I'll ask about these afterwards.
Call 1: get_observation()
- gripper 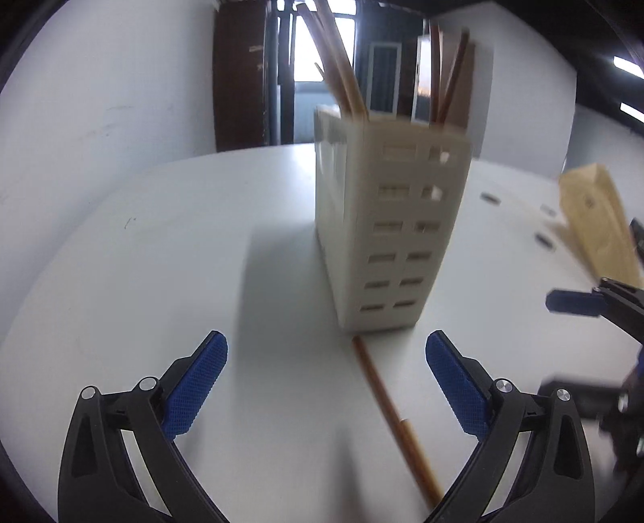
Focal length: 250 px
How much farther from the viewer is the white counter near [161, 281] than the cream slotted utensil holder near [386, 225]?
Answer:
9.8 centimeters
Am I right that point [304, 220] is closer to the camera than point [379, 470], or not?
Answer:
no
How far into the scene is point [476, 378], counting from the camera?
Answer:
6.8 centimeters
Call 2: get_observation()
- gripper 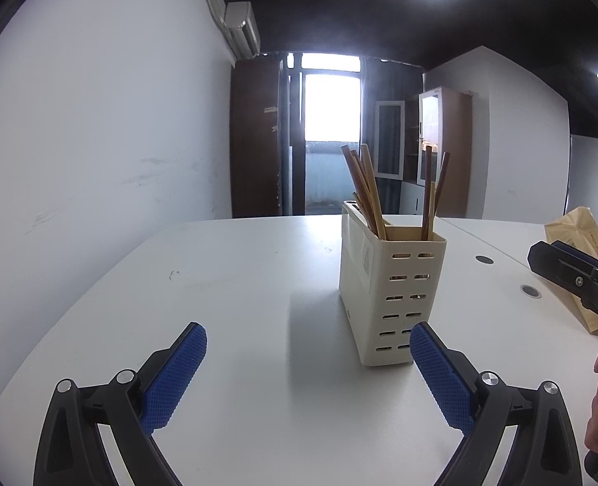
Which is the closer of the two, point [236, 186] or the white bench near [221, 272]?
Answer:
the white bench near [221, 272]
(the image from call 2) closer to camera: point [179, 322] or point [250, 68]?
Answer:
point [179, 322]
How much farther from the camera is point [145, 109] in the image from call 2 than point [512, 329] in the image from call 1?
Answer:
52.2 centimeters
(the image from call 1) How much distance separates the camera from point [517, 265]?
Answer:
29.2 centimeters
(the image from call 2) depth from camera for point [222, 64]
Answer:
159.0 centimeters
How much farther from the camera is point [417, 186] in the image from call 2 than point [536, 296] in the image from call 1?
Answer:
221.9 centimeters
